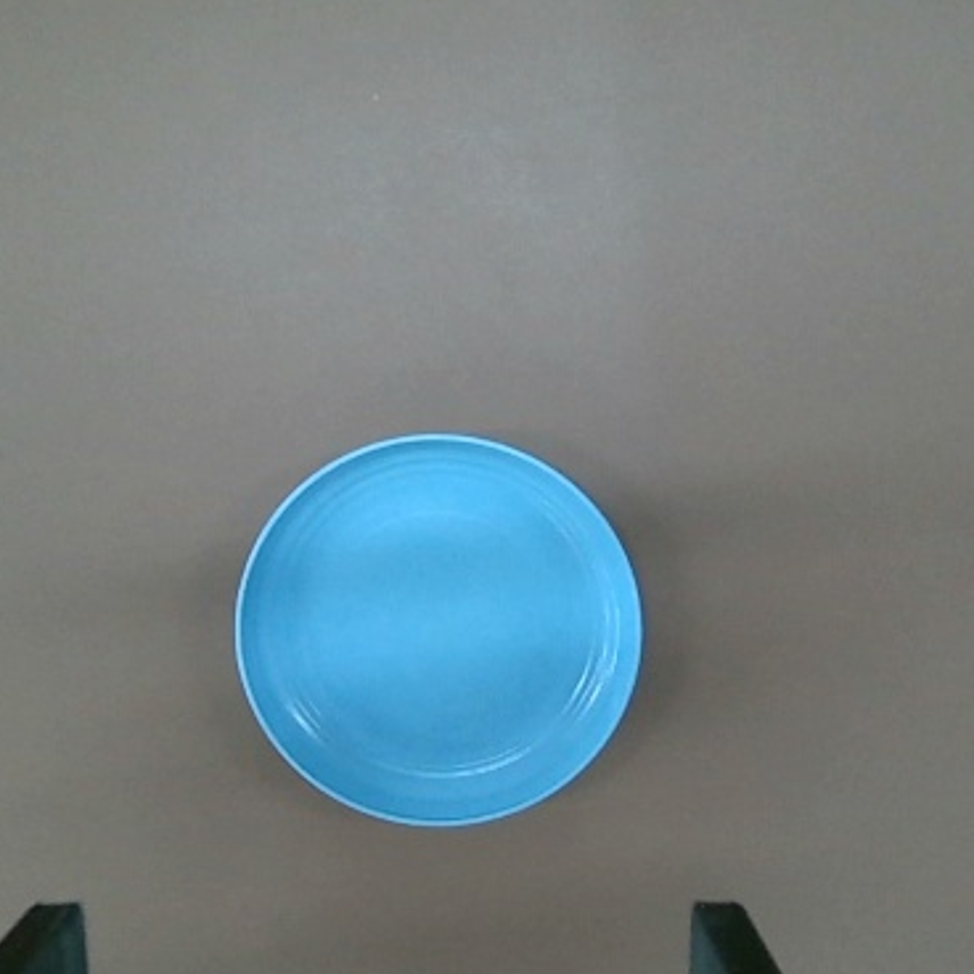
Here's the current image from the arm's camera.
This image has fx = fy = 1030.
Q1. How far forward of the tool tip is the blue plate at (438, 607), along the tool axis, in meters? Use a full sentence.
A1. The approach-axis offset between the TCP and the blue plate at (438, 607) is 0.351m.

